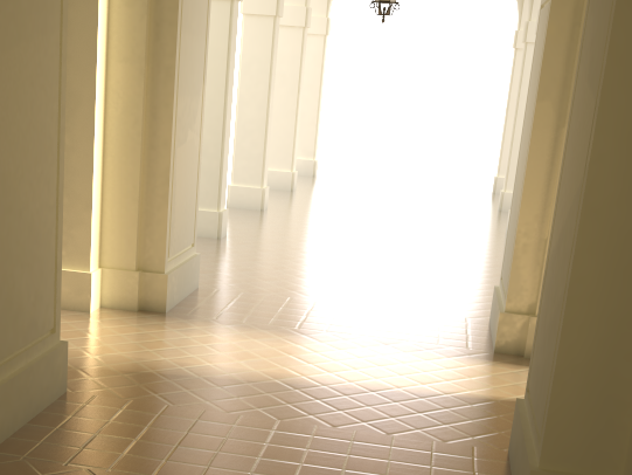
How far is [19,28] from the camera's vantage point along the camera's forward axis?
22.2 ft

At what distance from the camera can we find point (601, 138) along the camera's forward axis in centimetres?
589

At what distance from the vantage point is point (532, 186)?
10409 millimetres

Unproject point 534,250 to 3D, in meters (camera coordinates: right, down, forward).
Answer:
(2.18, 0.15, 10.49)

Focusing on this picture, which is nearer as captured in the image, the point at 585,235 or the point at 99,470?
the point at 585,235

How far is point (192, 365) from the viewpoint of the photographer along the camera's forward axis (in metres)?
9.13

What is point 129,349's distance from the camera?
31.1ft

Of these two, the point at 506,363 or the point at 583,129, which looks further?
the point at 506,363

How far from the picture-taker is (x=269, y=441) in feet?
24.2

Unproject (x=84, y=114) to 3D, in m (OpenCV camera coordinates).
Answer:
(-2.35, -1.24, 10.47)

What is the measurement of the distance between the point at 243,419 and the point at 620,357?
3007 mm

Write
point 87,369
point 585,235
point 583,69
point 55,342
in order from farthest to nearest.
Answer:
point 87,369 > point 55,342 > point 583,69 > point 585,235

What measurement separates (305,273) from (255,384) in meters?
5.34

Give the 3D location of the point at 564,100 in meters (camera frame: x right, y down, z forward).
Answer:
(2.37, -1.29, 10.26)

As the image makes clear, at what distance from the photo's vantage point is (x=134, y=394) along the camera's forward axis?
815 centimetres

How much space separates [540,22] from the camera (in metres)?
11.2

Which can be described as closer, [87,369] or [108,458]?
[108,458]

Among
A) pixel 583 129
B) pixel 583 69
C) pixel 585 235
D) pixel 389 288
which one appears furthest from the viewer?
pixel 389 288

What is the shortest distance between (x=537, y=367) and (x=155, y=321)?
485cm

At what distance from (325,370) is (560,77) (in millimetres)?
3612

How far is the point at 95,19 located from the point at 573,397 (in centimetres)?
641

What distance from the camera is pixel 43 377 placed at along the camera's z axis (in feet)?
24.7

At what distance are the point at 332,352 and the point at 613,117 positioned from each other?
475 cm
